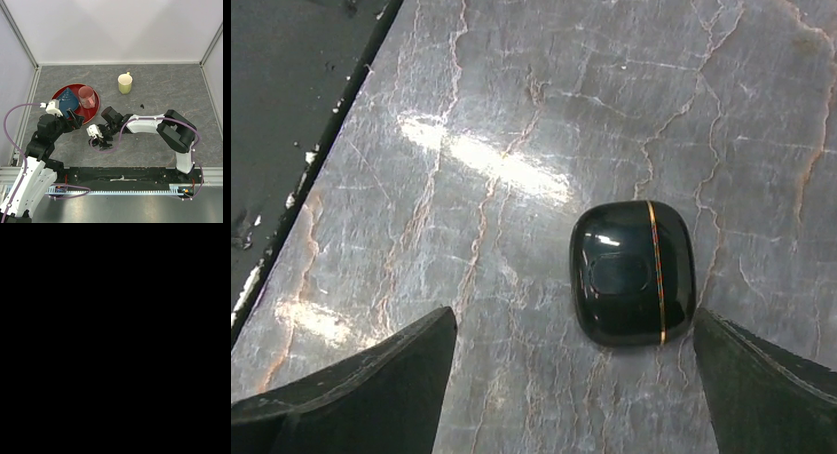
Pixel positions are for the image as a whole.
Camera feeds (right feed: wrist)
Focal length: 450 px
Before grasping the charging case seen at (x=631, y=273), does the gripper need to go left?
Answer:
No
